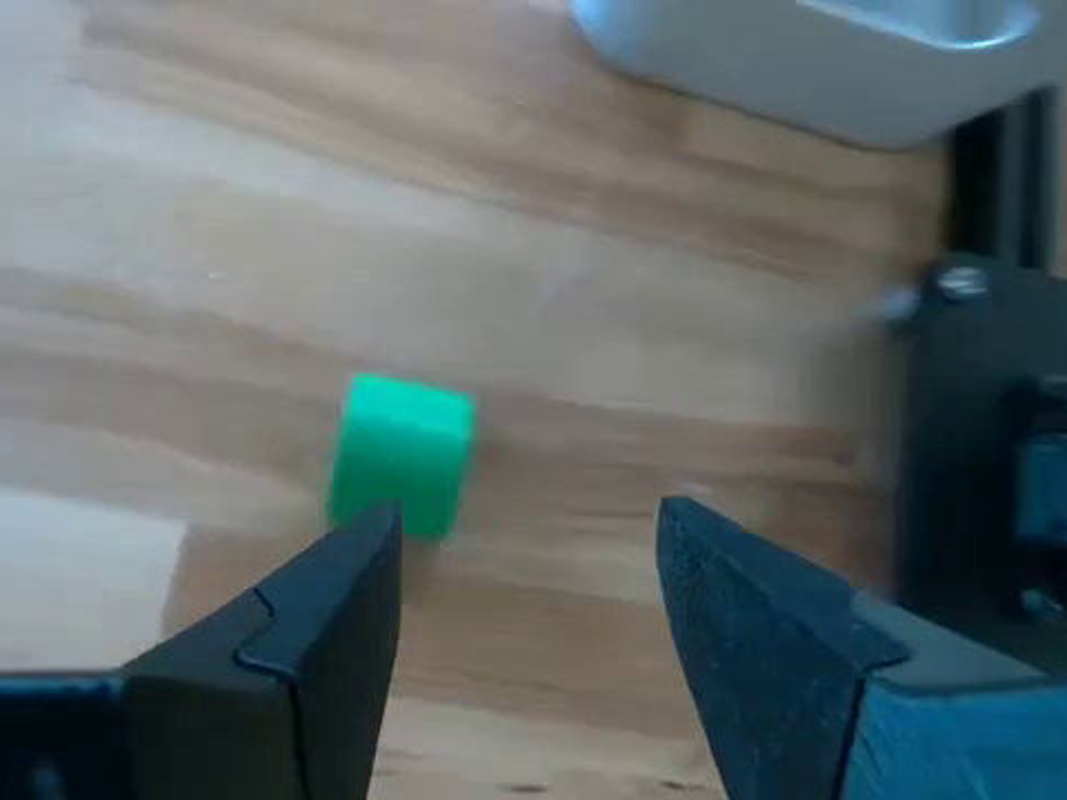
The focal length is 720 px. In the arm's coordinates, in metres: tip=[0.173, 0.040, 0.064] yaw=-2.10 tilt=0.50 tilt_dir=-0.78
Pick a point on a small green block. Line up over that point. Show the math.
Small green block: pixel (403, 454)
Spot straight below the gripper: (470, 508)
Gap right in the picture: about -0.018 m
Gap up in the picture: about 0.014 m
Picture right, in the arm's axes = (cos(yaw), sin(yaw)) = (cos(-2.10), sin(-2.10)) = (-0.505, -0.863)
Picture up, in the arm's axes = (-sin(yaw), cos(yaw)) = (0.863, -0.505)
Move = gap right * picture right + gap up * picture up = -0.018 * (-0.505, -0.863) + 0.014 * (0.863, -0.505) = (0.021, 0.008) m
Target = tip + move = (0.173, 0.040) + (0.021, 0.008) = (0.194, 0.048) m
Distance to move = sqrt(0.021^2 + 0.008^2) = 0.022 m
Lined up already (within 0.02 m)? 0.022 >= 0.02, so no
